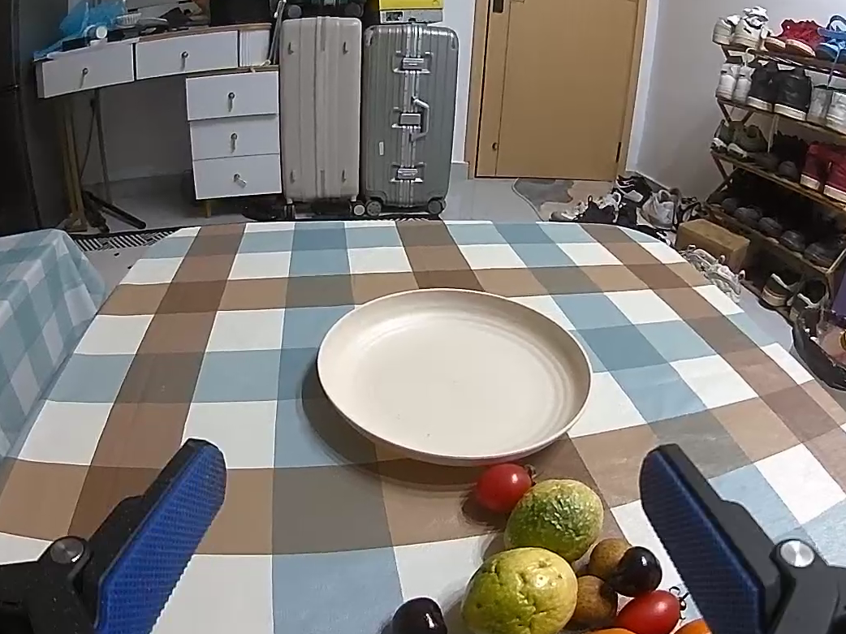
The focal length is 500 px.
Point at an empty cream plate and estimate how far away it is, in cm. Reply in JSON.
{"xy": [454, 384], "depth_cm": 36.7}
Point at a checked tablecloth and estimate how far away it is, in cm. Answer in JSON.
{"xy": [249, 311], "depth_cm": 44.6}
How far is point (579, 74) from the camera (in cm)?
230.2
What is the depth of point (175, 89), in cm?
186.7
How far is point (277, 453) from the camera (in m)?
0.299
